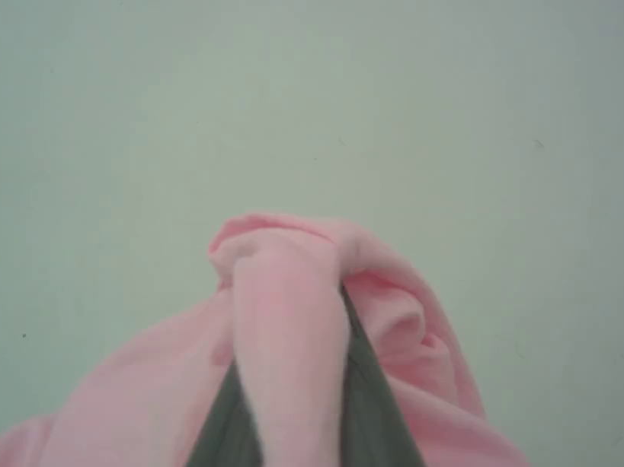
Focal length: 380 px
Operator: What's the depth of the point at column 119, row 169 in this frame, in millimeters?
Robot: 459 mm
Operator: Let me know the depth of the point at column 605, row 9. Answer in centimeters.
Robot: 37.4 cm
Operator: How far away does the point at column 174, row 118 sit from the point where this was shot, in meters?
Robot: 0.448 m
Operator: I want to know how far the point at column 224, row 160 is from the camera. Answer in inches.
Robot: 17.5 in
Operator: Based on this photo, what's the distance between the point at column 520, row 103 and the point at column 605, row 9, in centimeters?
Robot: 13.1 cm
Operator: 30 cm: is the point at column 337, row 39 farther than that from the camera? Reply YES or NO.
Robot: YES
